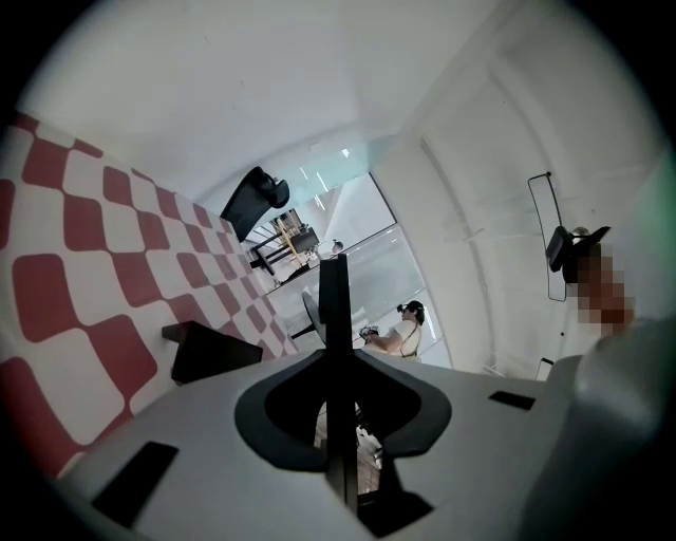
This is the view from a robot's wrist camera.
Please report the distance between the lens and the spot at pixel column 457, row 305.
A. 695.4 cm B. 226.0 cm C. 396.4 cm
B. 226.0 cm
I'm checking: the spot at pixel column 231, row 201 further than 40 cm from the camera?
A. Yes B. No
A. Yes
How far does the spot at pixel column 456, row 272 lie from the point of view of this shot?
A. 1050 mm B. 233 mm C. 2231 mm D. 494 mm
C. 2231 mm
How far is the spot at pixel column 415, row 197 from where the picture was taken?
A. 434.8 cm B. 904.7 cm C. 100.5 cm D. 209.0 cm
D. 209.0 cm
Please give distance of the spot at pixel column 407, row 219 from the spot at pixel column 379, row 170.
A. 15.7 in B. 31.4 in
B. 31.4 in
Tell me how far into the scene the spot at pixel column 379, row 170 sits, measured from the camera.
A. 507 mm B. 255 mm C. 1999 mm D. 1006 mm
C. 1999 mm
